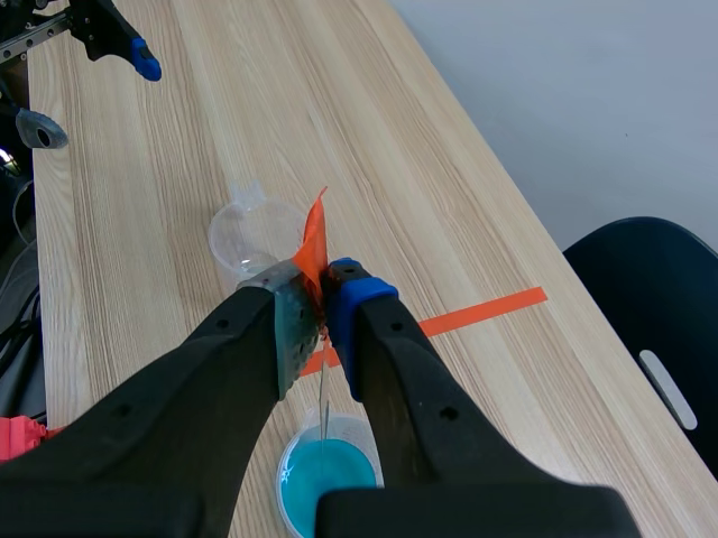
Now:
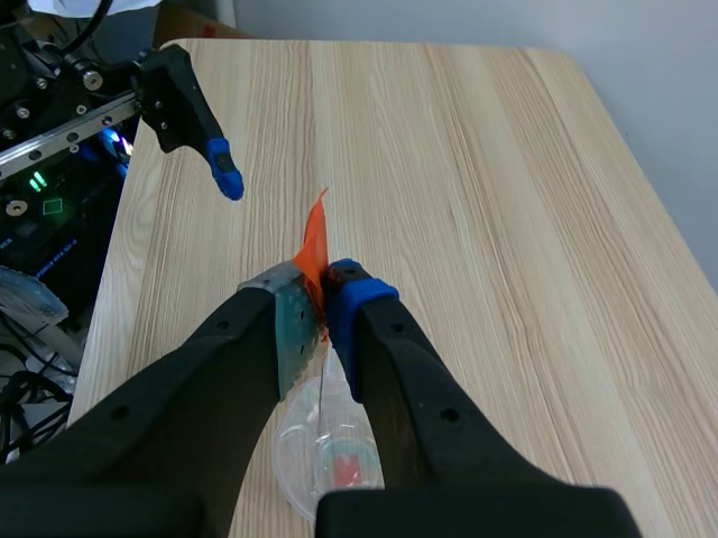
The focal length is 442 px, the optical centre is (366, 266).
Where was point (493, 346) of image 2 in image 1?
[350, 199]
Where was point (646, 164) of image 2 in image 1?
[457, 83]
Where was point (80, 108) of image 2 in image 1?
[27, 24]
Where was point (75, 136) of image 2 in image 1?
[31, 42]
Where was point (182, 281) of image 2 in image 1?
[106, 184]
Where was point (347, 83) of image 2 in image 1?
[210, 28]
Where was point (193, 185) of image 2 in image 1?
[95, 114]
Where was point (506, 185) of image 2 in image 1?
[348, 96]
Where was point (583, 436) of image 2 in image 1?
[415, 242]
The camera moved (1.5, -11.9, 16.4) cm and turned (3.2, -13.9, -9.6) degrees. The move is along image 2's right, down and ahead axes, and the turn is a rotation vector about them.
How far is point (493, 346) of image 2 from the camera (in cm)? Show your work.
Same point in image 1: (350, 199)
Lens distortion: small
With the camera's turn undone = (350, 199) rotated by (-3.2, 13.9, 9.6) degrees = (467, 230)
Parallax in y = 230 - 346 = -116 px
Pixels from centre = 230 - 266 = -36 px
Depth = (focal length * move down - pixels from centre * move ahead) / parallax = (442 * (-11.9) - (-36) * 16.4) / (-116) = (-5259.8 - (-590.4)) / (-116) = -4669.4 / (-116) = 40.3 cm
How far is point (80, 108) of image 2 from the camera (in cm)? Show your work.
Same point in image 1: (27, 24)
Lens distortion: small
With the camera's turn undone = (27, 24) rotated by (-3.2, 13.9, 9.6) degrees = (213, 46)
Parallax in x = 213 - 80 = 133 px
Pixels from centre = 213 - 366 = -153 px
Depth = (focal length * move right - pixels from centre * move ahead) / parallax = (442 * 1.5 - (-153) * 16.4) / 133 = (663 - (-2509.2)) / 133 = 3172.2 / 133 = 23.9 cm
